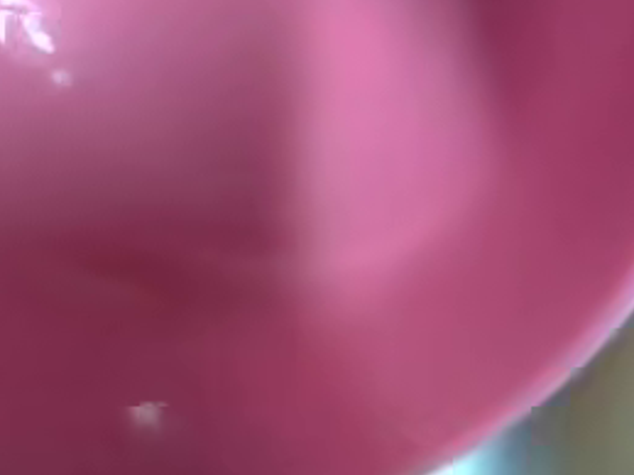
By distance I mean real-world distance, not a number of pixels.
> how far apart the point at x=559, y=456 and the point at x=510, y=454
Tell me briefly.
My estimate is 2.0 cm.
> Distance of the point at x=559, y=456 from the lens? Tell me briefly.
Depth: 24.4 cm.
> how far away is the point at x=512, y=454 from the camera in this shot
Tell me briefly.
About 26.0 cm.
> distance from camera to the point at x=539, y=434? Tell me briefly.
25.1 cm from the camera.
